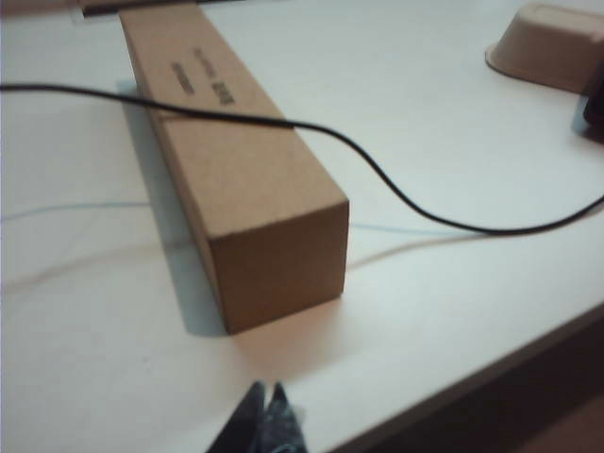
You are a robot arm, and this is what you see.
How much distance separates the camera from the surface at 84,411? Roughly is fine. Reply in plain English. The distance between the lens and the surface at 84,411 is 0.19m.
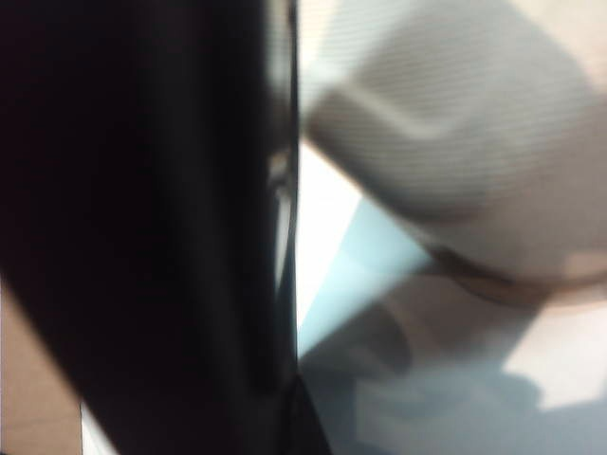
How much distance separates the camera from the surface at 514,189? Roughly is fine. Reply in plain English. The distance between the lens and the surface at 514,189 is 0.11m.
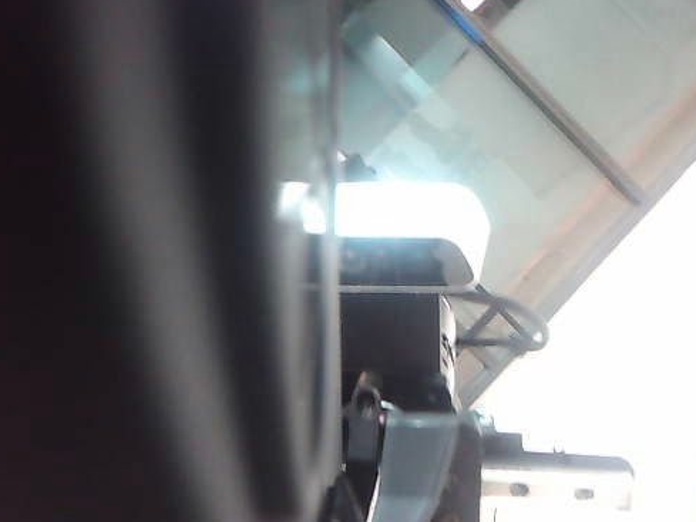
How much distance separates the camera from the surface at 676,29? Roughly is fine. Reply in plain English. The distance between the lens and the surface at 676,29 is 2.52m.
